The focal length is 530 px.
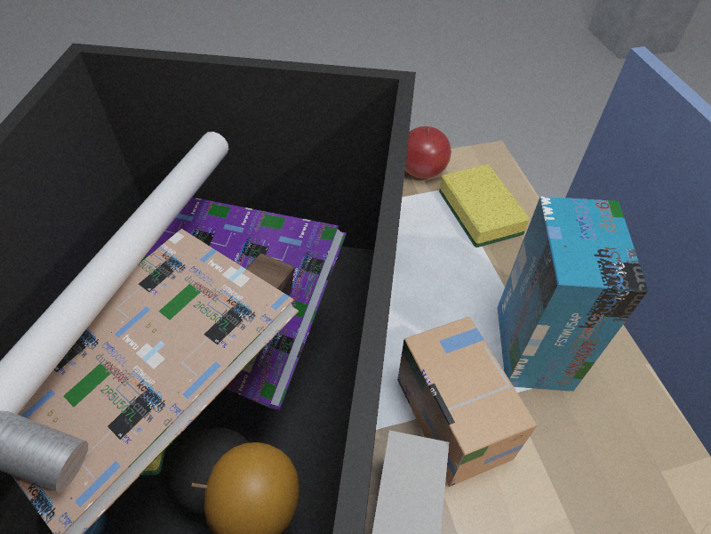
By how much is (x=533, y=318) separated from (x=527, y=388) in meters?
0.105

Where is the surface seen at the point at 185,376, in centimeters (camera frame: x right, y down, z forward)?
(-10.1, 6.5, 31.7)

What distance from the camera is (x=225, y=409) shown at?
48.6cm

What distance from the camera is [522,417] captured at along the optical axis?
0.407 metres

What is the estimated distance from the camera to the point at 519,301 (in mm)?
479

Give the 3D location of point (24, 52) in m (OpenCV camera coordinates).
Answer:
(-1.352, -0.877, 2.182)

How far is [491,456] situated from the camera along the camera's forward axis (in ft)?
1.387

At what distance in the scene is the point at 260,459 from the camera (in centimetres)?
35.1

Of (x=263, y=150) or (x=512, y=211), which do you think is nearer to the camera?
(x=263, y=150)

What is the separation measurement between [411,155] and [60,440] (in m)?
0.490

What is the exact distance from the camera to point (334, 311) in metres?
0.555

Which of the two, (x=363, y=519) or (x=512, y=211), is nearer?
(x=363, y=519)

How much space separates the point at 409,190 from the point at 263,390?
36.5 centimetres

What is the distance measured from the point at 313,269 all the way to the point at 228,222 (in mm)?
105

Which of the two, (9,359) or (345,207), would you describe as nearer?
(9,359)

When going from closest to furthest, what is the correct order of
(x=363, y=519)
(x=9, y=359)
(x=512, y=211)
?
(x=363, y=519), (x=9, y=359), (x=512, y=211)

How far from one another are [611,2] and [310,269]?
2340mm

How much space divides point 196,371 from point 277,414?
183mm

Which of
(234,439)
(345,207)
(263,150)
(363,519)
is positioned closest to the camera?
(363,519)

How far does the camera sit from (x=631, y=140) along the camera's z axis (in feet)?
2.349

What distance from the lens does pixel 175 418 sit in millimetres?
300

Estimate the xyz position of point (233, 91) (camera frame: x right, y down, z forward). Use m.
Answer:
(-0.107, -0.154, 0.468)

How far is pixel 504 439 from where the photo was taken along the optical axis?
0.397 metres
